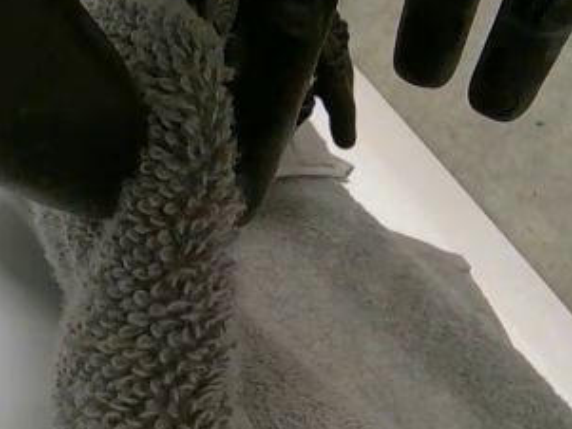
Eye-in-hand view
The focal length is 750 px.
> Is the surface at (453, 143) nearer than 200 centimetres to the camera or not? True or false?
True.
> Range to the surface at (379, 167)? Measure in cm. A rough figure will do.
~73 centimetres.
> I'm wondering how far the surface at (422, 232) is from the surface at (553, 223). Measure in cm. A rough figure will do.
~17 centimetres.
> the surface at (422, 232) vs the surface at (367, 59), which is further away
The surface at (367, 59).
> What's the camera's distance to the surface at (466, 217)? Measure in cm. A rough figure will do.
~77 centimetres.
